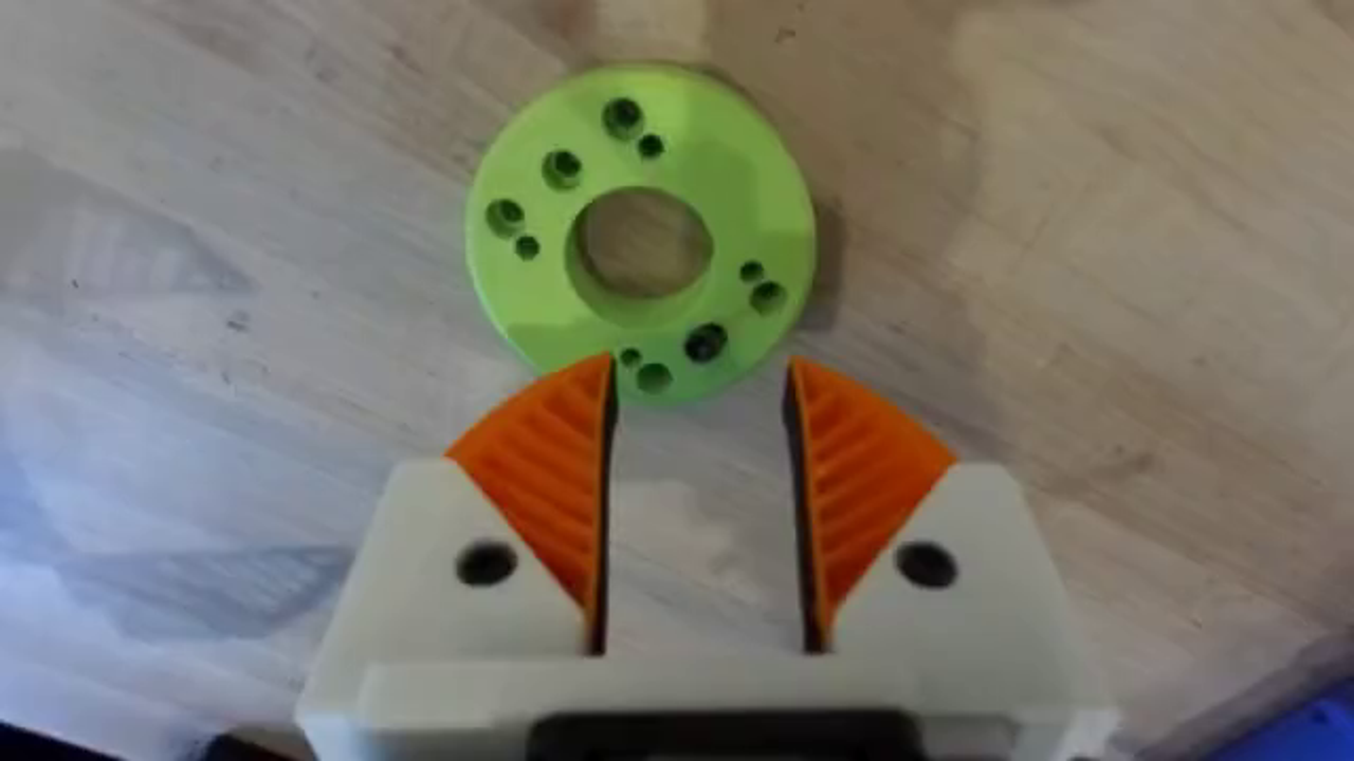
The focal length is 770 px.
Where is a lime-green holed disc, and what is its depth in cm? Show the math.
Pixel: (642, 125)
Edges: (474, 178), (811, 280)
Size in the image = sqrt((811 - 474)^2 + (280 - 178)^2) = 352 px
Real size: about 8.7 cm
Distance from the camera = focal length * real size / size in the image = 770 * 8.7 / 352 = 19.0 cm
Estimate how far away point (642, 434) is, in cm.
24.6
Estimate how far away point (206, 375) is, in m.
0.24
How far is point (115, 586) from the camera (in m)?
0.28
